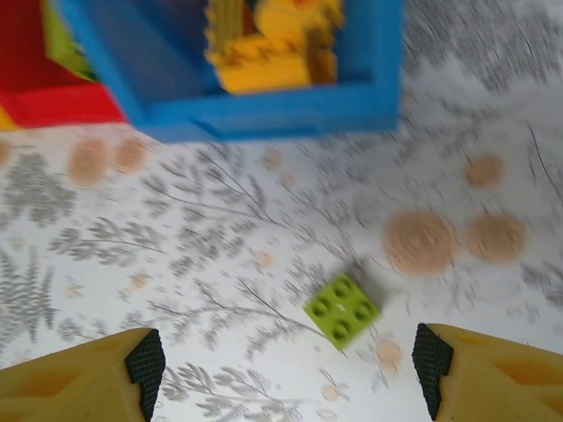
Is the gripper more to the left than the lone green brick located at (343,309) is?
Yes.
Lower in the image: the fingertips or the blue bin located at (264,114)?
The fingertips.
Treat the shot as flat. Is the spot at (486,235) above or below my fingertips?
Above.
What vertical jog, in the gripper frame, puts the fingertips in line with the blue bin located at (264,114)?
Up by 4.1 centimeters.
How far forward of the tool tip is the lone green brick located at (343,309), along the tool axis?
7.7 centimeters.
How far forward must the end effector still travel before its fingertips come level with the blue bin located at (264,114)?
11.8 centimeters.
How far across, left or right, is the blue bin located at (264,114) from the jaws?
Left by 1.1 centimeters.
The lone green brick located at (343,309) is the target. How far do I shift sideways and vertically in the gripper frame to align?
Right by 3.2 centimeters / down by 5.7 centimeters.
